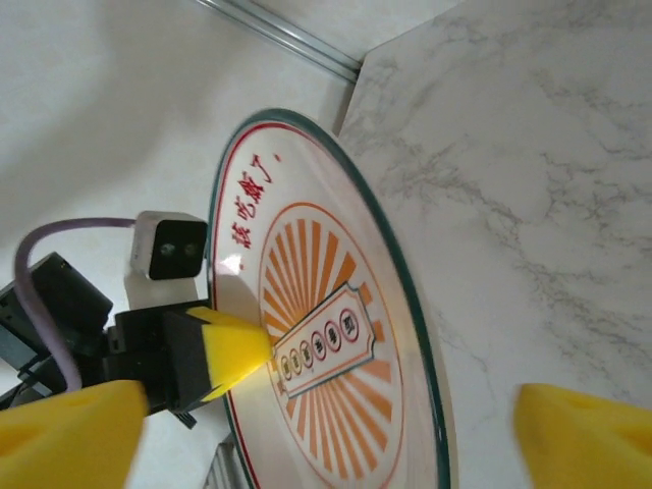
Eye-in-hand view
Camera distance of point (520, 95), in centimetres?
33.5 centimetres

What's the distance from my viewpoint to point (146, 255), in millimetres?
251 millimetres

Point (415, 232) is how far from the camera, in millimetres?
408 millimetres

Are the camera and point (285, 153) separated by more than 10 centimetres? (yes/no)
yes

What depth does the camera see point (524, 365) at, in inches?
10.5 inches

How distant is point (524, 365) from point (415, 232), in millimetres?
175 millimetres

